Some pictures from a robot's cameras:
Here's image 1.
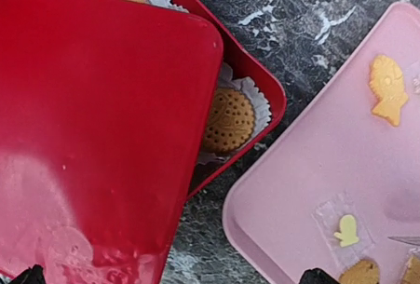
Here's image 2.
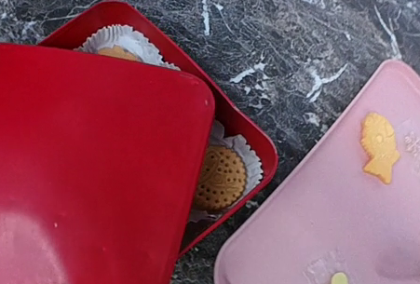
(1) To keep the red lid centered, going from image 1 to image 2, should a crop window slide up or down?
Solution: down
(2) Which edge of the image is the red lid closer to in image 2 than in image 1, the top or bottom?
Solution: bottom
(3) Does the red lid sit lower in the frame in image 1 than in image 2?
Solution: no
